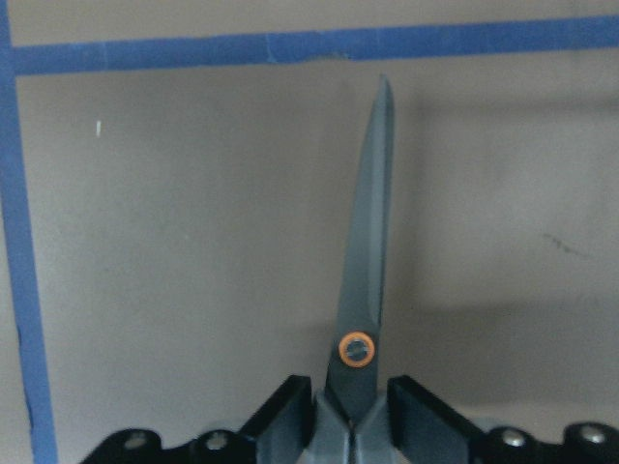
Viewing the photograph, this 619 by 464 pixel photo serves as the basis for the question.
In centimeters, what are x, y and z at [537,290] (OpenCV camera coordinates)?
(7.7, 2.0, 15.4)

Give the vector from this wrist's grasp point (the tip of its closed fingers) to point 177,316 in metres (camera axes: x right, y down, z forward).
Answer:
(-0.061, -0.028, 0.000)

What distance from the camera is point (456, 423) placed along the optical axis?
115 millimetres

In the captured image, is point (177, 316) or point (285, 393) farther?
point (177, 316)

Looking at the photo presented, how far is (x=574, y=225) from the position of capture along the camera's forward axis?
0.494ft

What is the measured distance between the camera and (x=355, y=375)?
13.0cm

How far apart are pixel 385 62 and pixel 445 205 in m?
0.052

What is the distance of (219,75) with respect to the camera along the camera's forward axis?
0.494ft

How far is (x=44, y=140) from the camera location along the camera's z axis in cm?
15.6

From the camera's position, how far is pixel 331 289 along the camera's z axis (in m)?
0.157

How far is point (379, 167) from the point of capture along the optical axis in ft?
0.470

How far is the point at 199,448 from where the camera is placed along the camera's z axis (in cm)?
10.1

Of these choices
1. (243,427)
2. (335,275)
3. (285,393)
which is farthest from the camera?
(335,275)

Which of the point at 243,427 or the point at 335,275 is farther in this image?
the point at 335,275

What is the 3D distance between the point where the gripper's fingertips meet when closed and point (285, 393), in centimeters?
3.3

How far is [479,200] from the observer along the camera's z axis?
0.151 m

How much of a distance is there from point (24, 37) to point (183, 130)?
6.3 centimetres

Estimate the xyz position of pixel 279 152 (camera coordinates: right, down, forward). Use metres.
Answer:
(-0.012, -0.027, 0.152)

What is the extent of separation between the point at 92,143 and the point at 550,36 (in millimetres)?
158

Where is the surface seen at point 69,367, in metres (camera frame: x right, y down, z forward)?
(-0.090, 0.051, 0.165)

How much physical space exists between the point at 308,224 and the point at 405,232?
34 mm

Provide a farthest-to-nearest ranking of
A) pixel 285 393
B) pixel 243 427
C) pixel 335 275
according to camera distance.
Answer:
pixel 335 275
pixel 285 393
pixel 243 427

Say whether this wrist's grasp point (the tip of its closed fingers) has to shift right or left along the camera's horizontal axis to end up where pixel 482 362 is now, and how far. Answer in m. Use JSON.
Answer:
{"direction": "right", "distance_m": 0.047}

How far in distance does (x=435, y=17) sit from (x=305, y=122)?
2.13 inches

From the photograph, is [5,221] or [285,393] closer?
[285,393]

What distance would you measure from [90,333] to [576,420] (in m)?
0.178
